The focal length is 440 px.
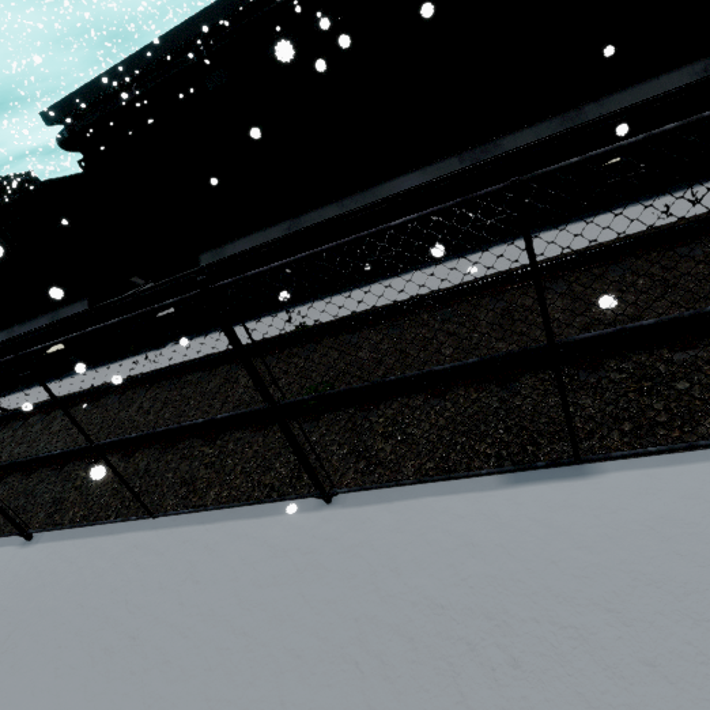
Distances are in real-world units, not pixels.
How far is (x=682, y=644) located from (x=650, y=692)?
279 millimetres

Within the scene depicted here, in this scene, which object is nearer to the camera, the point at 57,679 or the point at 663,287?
the point at 57,679

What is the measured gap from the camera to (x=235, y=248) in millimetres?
8643

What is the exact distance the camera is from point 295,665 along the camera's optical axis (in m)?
3.14

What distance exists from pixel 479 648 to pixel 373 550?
3.48 feet

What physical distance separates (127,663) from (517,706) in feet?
10.5

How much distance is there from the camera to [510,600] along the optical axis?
2.64 meters

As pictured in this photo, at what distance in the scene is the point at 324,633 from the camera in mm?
3219

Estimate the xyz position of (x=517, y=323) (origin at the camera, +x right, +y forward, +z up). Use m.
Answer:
(1.92, 5.06, 0.38)

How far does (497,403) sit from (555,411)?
20.2 inches

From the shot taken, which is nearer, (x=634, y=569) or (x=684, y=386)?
(x=634, y=569)

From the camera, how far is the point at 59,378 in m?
11.9

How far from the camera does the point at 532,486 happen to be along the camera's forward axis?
321 centimetres

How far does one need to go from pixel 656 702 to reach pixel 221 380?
643 centimetres

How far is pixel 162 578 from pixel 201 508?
685 mm

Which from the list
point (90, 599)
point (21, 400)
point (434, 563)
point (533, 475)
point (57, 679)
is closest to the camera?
point (434, 563)

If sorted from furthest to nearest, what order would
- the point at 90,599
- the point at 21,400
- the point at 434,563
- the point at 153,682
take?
1. the point at 21,400
2. the point at 90,599
3. the point at 153,682
4. the point at 434,563

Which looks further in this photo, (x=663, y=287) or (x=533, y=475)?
(x=663, y=287)

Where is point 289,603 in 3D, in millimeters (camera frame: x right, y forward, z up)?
(-514, 3480, -1953)

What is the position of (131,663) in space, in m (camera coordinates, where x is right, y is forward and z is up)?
(-1.86, 3.73, -2.56)

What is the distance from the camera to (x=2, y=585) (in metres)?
5.05

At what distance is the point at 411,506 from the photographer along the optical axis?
3.51 m

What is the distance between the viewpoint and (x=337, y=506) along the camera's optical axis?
3.85m
